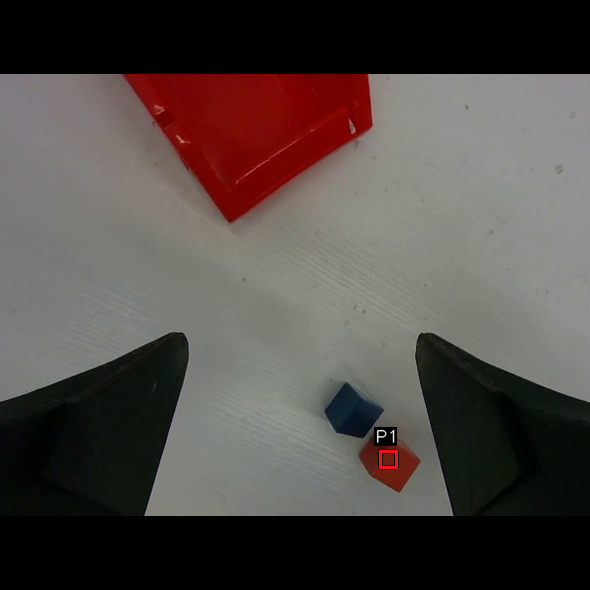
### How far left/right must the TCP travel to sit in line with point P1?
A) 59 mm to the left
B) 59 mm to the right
B

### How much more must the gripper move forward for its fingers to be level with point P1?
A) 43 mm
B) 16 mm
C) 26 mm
B

